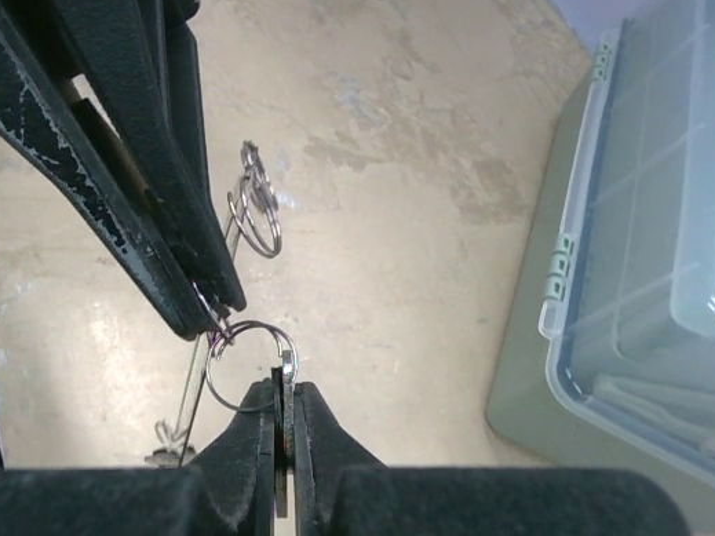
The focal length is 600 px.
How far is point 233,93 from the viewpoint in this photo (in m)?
0.542

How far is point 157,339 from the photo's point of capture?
0.408 metres

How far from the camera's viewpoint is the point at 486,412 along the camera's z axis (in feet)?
1.509

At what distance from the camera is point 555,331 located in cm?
38.4

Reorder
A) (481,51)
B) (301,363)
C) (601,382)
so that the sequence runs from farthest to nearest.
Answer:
(481,51)
(301,363)
(601,382)

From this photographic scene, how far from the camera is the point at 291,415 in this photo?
0.109 meters

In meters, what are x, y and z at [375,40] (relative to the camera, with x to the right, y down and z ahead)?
(0.017, -0.242, 0.643)

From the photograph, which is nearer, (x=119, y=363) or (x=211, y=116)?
(x=119, y=363)

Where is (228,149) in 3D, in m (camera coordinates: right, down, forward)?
(-0.113, -0.103, 0.510)

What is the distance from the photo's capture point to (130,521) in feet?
0.101

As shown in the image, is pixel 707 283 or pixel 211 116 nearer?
pixel 707 283

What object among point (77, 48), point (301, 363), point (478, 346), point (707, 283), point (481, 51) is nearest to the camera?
point (77, 48)

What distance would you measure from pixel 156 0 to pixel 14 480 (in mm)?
124

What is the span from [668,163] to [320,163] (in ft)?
0.885

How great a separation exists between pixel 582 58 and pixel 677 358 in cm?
53.3

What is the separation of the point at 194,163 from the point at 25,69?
5.0 centimetres

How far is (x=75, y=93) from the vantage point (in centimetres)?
10.5

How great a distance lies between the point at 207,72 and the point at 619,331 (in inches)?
16.11

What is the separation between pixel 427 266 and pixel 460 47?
0.988 feet

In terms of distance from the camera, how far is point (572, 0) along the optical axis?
79.2 cm

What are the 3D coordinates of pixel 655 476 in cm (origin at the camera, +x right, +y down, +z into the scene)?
(18.9, 13.3, 40.2)

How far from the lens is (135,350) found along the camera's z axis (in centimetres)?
40.0

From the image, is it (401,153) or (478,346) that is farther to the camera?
(401,153)
